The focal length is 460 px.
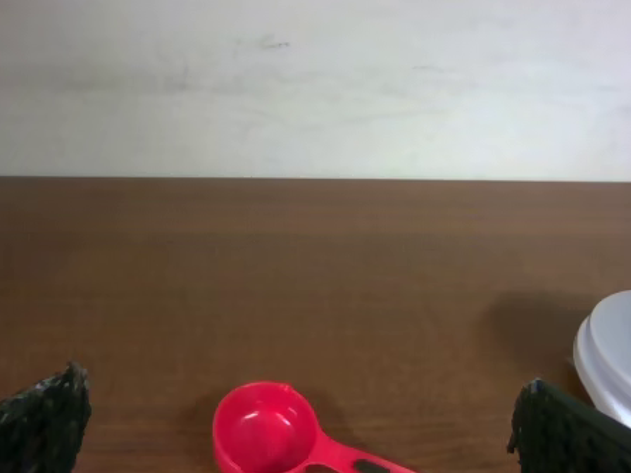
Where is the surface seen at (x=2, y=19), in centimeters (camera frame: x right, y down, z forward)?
(-37.2, -25.8, 53.3)

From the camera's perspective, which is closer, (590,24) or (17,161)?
(590,24)

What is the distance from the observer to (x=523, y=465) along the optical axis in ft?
0.320

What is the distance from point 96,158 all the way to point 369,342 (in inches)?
18.70

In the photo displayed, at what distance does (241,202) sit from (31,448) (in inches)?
19.47

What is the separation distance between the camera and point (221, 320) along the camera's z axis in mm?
370

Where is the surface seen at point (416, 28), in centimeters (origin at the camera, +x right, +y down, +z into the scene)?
(11.9, -24.5, 54.1)

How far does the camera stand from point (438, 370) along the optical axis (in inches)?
12.89

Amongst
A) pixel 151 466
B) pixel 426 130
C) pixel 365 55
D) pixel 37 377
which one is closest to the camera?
pixel 151 466

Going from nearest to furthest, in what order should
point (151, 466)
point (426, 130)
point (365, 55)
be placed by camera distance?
point (151, 466)
point (365, 55)
point (426, 130)

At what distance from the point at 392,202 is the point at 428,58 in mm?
179

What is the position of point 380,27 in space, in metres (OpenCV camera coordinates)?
(0.077, -0.246, 0.540)

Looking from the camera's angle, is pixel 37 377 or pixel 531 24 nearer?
pixel 37 377

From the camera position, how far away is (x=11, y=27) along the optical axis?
21.16 inches

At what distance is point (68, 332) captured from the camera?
1.159 ft

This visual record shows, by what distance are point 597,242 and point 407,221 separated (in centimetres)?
20.2

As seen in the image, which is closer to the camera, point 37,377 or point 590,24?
point 37,377

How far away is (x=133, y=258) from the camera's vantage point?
1.465ft

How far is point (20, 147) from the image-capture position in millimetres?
614

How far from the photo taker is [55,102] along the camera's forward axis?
0.582 metres

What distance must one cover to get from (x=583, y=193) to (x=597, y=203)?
29mm

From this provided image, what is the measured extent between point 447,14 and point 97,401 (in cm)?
52.8

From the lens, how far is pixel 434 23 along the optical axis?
53.7 cm
